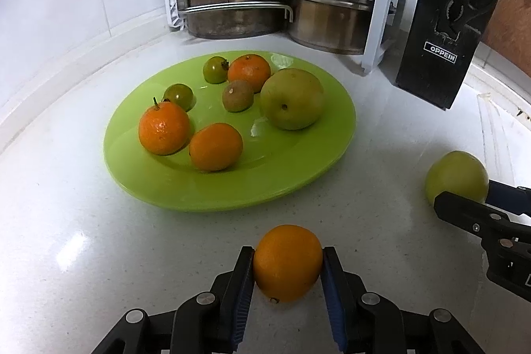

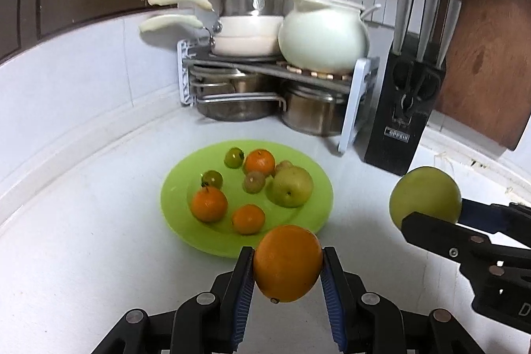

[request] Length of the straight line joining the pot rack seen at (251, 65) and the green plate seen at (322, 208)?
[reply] Around 28.2cm
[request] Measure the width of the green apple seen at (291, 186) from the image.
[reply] Around 4.8cm
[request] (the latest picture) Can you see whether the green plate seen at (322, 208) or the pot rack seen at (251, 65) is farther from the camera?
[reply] The pot rack
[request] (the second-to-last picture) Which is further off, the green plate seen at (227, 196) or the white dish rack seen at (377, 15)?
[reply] The white dish rack
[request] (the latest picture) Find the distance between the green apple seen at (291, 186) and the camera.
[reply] Around 27.7cm
